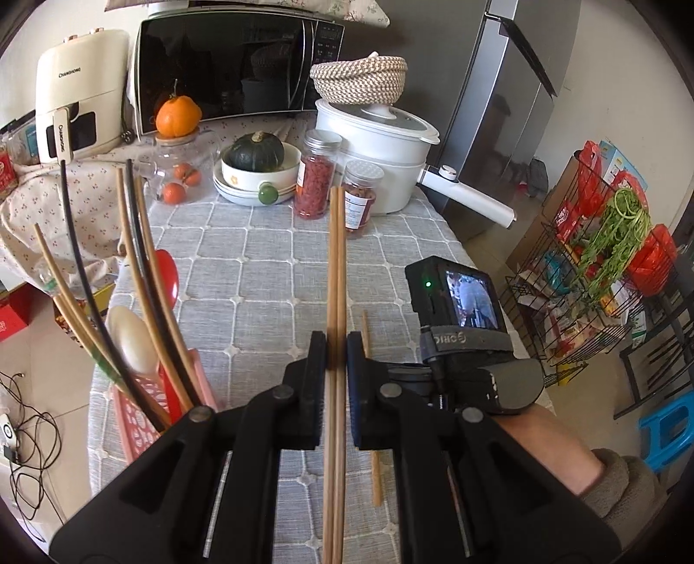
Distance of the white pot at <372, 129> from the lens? Maybe 36.3 cm.
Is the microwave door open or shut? Shut
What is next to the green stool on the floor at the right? The stool at the right is blue, not green, and there is a black metal-framed item beside it.
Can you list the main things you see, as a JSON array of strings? ["microwave", "air fryer", "orange pumpkin", "dark green squash", "bowl", "two jars with red contents", "white pot with a long handle", "woven basket", "chopsticks", "red spoon", "pink utensil basket", "wire rack", "leafy greens", "blue stool", "refrigerator", "tablecloth", "handheld device with a screen"]
